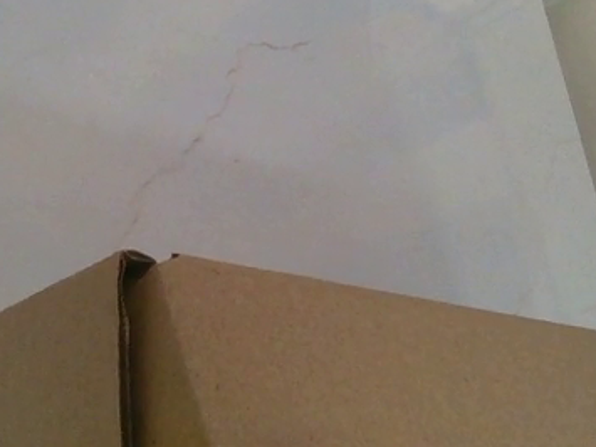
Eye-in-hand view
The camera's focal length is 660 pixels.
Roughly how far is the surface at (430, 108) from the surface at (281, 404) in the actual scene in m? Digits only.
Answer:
0.444
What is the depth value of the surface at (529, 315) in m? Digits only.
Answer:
0.533
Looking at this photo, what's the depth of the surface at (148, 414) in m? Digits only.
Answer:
0.102
